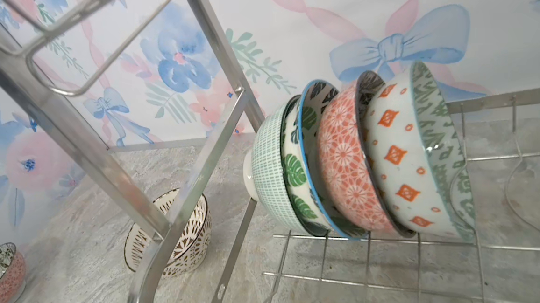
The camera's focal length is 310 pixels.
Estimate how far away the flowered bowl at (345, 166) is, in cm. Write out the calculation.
Actual size ≈ 9.4 cm
Edge pixels: (345, 89), (372, 232)
Size in pixels = √((372 - 345)² + (232 - 89)²) = 146 px
Depth = focal length × actual size / size in pixels = 310 × 9.4 / 146 = 20.0 cm
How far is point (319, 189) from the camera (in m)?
0.212
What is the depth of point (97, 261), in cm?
48.7
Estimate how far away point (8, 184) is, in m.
0.671
